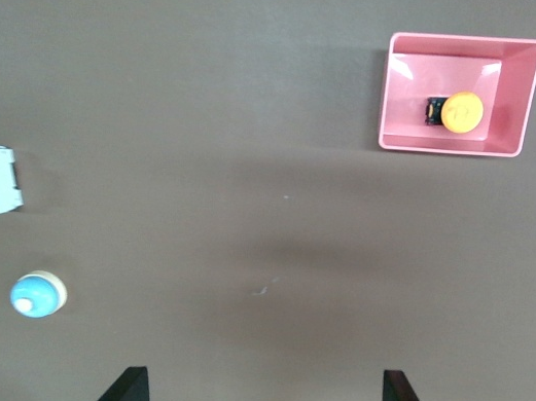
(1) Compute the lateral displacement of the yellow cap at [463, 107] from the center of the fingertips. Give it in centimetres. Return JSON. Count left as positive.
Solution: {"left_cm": -17.4}
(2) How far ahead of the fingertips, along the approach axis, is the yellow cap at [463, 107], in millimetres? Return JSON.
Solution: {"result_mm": 233}
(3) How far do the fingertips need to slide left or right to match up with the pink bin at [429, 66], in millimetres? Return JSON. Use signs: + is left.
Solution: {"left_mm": -164}
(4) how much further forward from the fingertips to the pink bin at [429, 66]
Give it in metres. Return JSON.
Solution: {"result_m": 0.307}
